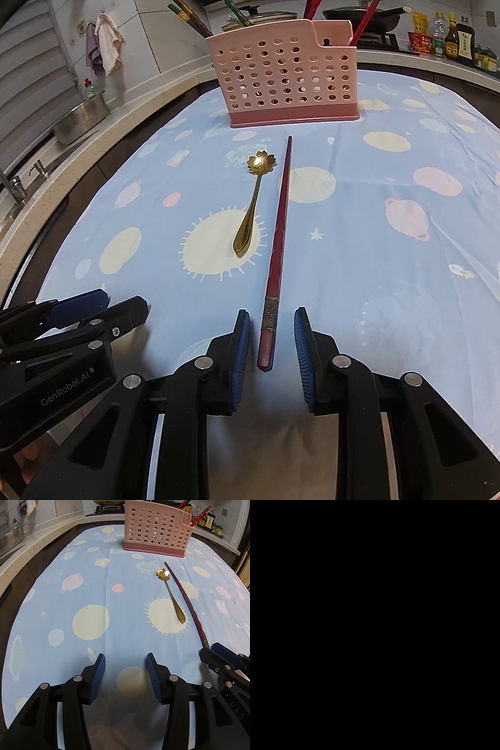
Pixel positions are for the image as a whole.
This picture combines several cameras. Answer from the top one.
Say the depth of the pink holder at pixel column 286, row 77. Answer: roughly 23.6 centimeters
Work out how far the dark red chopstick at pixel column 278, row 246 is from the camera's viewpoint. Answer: roughly 15.5 centimeters
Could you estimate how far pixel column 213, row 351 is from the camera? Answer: roughly 8.9 centimeters
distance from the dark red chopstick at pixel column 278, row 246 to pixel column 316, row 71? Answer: roughly 23.3 centimeters
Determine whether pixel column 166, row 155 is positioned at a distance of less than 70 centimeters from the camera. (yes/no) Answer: yes
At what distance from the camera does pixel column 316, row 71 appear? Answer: roughly 22.2 centimeters
